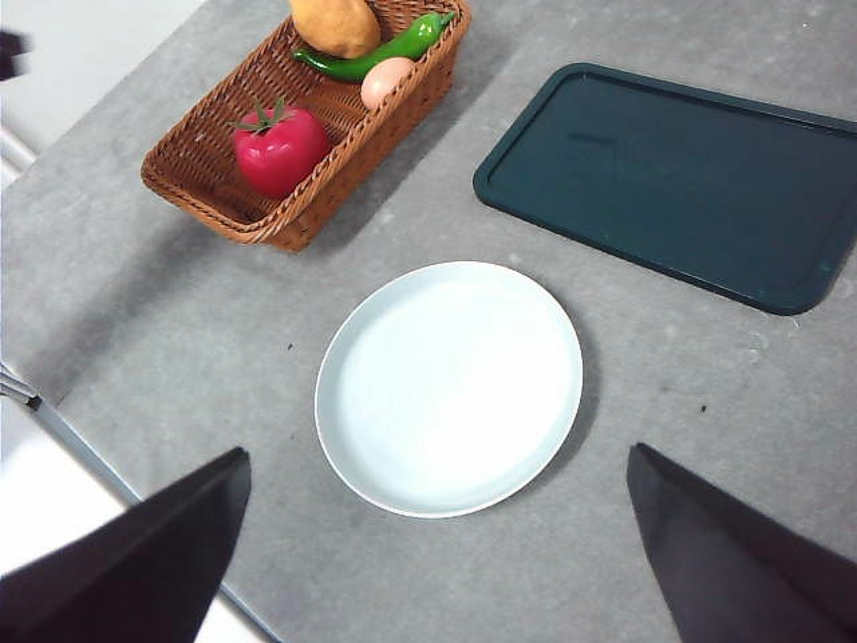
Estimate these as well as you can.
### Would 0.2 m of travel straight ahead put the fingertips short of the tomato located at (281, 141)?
Yes

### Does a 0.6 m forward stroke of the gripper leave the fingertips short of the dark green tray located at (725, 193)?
No

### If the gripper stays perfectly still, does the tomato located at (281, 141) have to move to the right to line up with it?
Yes

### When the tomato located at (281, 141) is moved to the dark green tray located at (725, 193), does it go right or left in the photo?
Right

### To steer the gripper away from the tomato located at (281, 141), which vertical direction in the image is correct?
Down

